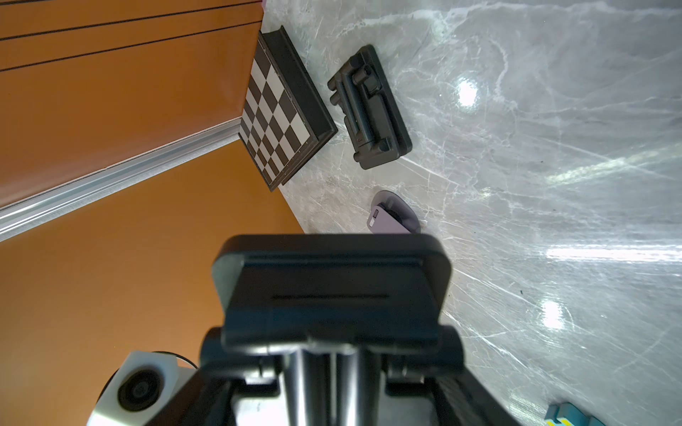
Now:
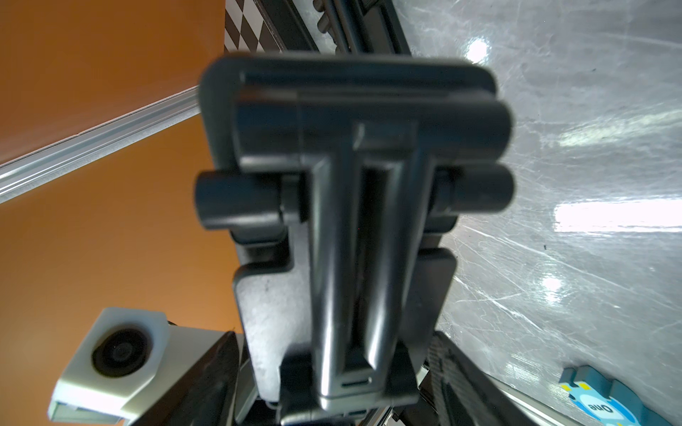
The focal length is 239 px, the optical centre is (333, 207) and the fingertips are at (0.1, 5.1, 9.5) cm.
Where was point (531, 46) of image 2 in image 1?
[496, 138]
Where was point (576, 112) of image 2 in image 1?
[533, 188]
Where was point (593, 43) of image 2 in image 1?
[539, 144]
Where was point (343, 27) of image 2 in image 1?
[351, 104]
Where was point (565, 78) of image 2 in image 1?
[522, 164]
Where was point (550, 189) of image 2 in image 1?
[520, 244]
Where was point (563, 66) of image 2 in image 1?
[520, 156]
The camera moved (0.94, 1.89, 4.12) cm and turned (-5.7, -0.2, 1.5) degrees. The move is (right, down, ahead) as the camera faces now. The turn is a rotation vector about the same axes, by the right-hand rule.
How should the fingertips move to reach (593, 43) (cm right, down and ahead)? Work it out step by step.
Same point in image 1: (539, 144)
Lens distortion: small, but non-square pixels can throw off triangulation
Depth: about 13.3 cm
Right of the camera: about 14.5 cm
Down from the camera: about -8.5 cm
Offset = (right, down, depth) - fingertips = (14.5, -8.5, 13.3) - (0.1, 5.1, 9.5) = (14.4, -13.6, 3.8) cm
Between the fingers? no
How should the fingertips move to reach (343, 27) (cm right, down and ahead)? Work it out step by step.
Same point in image 1: (351, 104)
Lens distortion: small
Without the rotation = (351, 104) rotated by (5.7, 0.2, -1.5) degrees = (350, 74)
Parallax in y = 74 - 27 = 47 px
Pixels from centre = 74 - 207 = -133 px
Depth = (focal length * move down - pixels from centre * move ahead) / parallax = (239 * 1.89 - (-133) * 4.12) / 47 = (451.71 - (-547.96)) / 47 = 999.67 / 47 = 21.3 cm
Right of the camera: about 0.9 cm
Down from the camera: about -15.0 cm
Offset = (right, down, depth) - fingertips = (0.9, -15.0, 21.3) - (0.1, 5.1, 9.5) = (0.8, -20.1, 11.8) cm
Between the fingers? no
